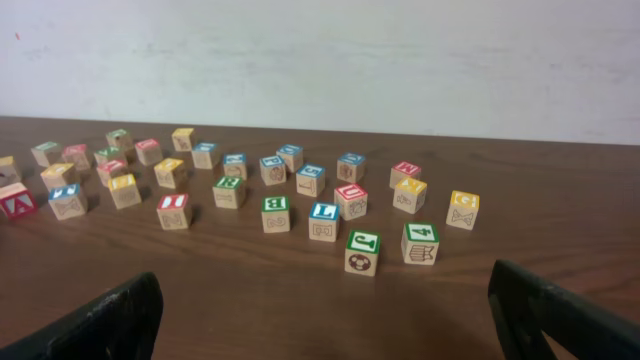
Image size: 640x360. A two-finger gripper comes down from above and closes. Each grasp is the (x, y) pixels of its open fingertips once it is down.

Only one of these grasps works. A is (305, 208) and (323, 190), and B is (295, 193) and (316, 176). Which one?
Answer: B

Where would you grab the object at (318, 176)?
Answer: [[287, 193], [332, 179]]

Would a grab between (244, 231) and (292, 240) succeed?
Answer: No

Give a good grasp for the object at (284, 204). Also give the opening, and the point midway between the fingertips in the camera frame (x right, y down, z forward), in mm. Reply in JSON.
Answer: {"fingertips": [[254, 222], [298, 218]], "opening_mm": 51, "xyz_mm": [-47, 49, 381]}

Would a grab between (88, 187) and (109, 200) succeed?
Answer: No

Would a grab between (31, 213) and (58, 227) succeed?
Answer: No

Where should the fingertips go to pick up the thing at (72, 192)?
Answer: [[47, 213], [97, 201]]

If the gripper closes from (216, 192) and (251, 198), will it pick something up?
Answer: Yes

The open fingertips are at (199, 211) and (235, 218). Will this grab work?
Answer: No

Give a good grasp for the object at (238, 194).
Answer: [[213, 196], [249, 200]]

